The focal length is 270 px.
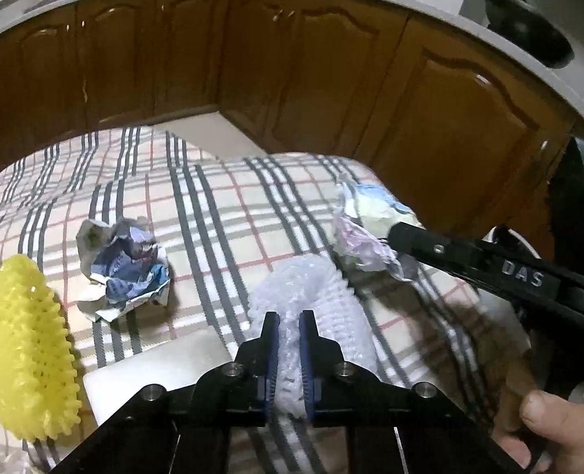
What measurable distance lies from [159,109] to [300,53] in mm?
777

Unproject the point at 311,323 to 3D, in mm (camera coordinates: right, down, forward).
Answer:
(8, 35, 104)

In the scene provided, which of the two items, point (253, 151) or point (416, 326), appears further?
point (253, 151)

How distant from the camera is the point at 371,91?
62.6 centimetres

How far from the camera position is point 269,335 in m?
0.097

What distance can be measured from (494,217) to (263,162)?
55.0 centimetres

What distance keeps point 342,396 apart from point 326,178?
228 mm

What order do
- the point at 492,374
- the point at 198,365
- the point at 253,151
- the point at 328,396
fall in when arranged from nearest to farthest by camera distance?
the point at 328,396 < the point at 198,365 < the point at 492,374 < the point at 253,151

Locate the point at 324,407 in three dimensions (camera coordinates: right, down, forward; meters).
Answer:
(0.009, 0.048, 0.063)

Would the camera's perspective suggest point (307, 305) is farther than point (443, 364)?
No

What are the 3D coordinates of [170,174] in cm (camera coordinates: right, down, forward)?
(-11.5, -6.0, 23.0)

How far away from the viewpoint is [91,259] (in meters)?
0.120

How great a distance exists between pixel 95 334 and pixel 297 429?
0.451 feet

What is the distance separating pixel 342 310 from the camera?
0.138 m

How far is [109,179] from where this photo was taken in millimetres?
290

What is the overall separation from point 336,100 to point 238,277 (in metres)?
0.729

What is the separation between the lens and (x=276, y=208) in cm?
22.5

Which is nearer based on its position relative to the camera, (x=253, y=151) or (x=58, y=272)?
(x=58, y=272)

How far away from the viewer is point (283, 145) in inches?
40.23

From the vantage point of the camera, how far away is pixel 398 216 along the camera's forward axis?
17.2cm

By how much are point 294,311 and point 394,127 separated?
2.150ft

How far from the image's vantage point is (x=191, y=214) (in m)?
0.201

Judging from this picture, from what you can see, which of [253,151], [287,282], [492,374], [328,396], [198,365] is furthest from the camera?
[253,151]
